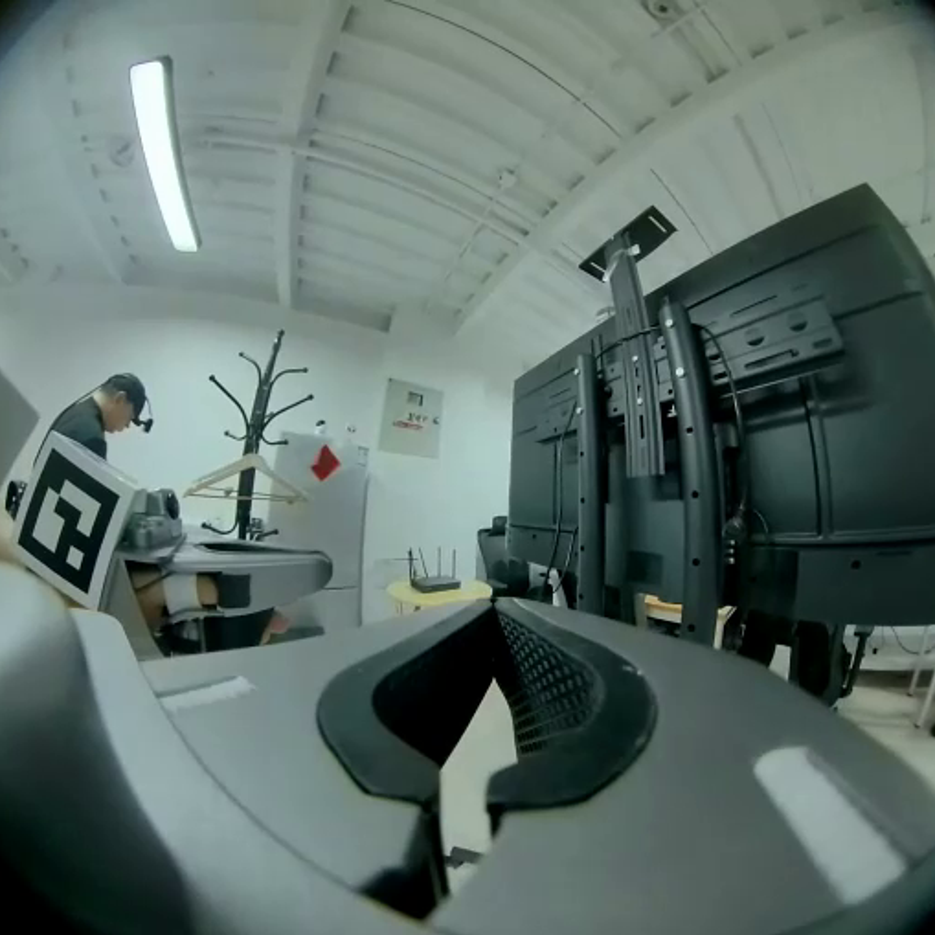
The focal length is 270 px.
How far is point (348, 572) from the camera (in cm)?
140.3
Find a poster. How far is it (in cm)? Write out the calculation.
Location: (410, 427)
Opposite edges: (384, 414), (440, 422)
Span in pixels = sqrt((440 - 384)**2 + (422 - 414)**2) = 57 px
Physical span ~ 44.9 cm
Depth = focal length * physical span / span in pixels = 270 * 44.9 / 57 = 212.7 cm
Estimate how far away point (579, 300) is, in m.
2.071
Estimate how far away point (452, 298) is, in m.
2.149
